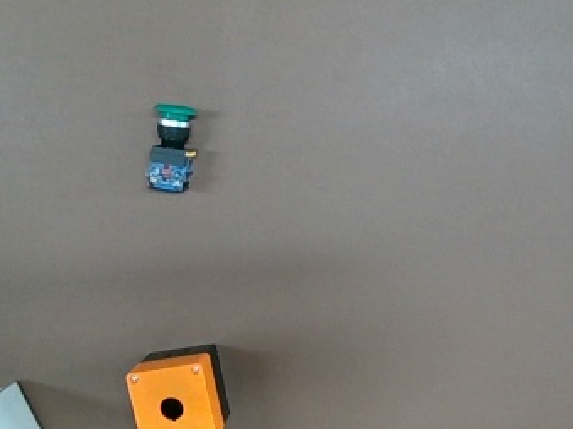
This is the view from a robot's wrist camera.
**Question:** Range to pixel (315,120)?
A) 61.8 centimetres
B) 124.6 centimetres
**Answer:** A) 61.8 centimetres

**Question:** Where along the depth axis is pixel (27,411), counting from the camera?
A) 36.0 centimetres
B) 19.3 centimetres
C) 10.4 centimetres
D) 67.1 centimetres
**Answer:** D) 67.1 centimetres

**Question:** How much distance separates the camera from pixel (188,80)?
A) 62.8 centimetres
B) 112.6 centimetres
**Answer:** A) 62.8 centimetres

